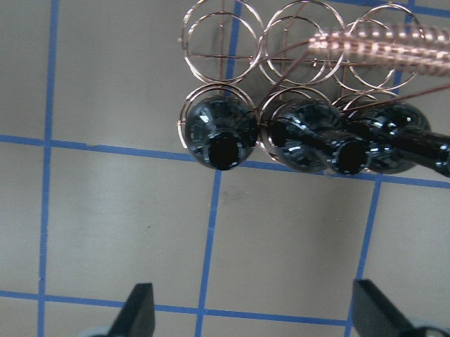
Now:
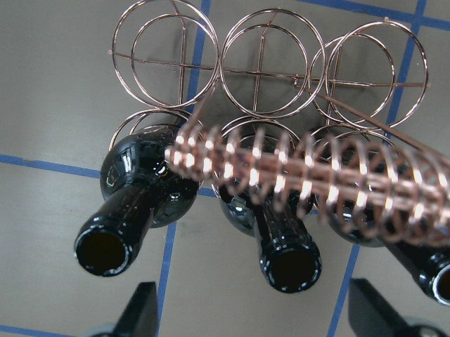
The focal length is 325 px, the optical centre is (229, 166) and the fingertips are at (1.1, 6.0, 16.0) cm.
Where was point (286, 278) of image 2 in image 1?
[348, 162]
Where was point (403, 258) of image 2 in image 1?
[420, 158]
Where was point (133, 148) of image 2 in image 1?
[206, 108]
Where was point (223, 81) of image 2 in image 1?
[263, 60]
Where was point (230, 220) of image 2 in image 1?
[287, 161]
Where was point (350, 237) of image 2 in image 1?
[376, 167]
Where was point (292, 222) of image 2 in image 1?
[344, 134]
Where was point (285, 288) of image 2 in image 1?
[347, 171]
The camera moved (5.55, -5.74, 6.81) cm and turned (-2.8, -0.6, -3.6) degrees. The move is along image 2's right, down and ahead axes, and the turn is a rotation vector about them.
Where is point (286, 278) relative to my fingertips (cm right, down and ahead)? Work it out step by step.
Same point in image 1: (348, 162)
Lens distortion: small
With the camera's turn undone = (348, 162) rotated by (2.8, 0.6, 3.6) degrees = (353, 154)
Shift in y = 154 - 278 = -124 px
Pixels from centre = 154 - 166 = -12 px
Depth = (focal length × move down - pixels from centre × move ahead) / shift = (325 × (-5.74) - (-12) × 6.81) / (-124) = (-1865.5 - (-81.72)) / (-124) = -1783.78 / (-124) = 14.4 cm
Right of the camera = (x - centre x) × depth / focal length = (286 - 229) × 14.4 / 325 = 2.5 cm
Down from the camera = (y - centre y) × depth / focal length = (278 - 166) × 14.4 / 325 = 5.0 cm
Offset = (right, down, depth) - fingertips = (2.5, 5.0, 14.4) - (1.1, 6.0, 16.0) = (1.4, -1.0, -1.6) cm
Would the fingertips close on that exact spot? maybe
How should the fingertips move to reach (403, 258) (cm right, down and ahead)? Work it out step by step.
Same point in image 1: (420, 158)
Lens distortion: small
With the camera's turn undone = (420, 158) rotated by (2.8, 0.6, 3.6) degrees = (426, 154)
Shift in y = 154 - 258 = -104 px
Pixels from centre = 154 - 166 = -12 px
Depth = (focal length × move down - pixels from centre × move ahead) / shift = (325 × (-5.74) - (-12) × 6.81) / (-104) = (-1865.5 - (-81.72)) / (-104) = -1783.78 / (-104) = 17.2 cm
Right of the camera = (x - centre x) × depth / focal length = (403 - 229) × 17.2 / 325 = 9.2 cm
Down from the camera = (y - centre y) × depth / focal length = (258 - 166) × 17.2 / 325 = 4.9 cm
Offset = (right, down, depth) - fingertips = (9.2, 4.9, 17.2) - (1.1, 6.0, 16.0) = (8.1, -1.1, 1.2) cm
Would the fingertips close on that exact spot? no
